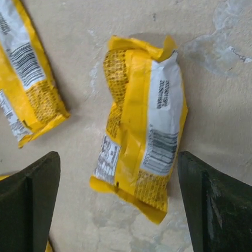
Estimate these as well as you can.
1. Where along the depth axis is the barcode-up packet @ (141, 126), counting from the camera? Measure in inches. Just the number.
5.9
2. Distance of the barcode-up packet @ (141, 126) relative to the spot at pixel (246, 202)? Measure in inches. Just the number.
3.2
3. Check: the spot at pixel (80, 84) nearer than 3.4 in to camera?
No.
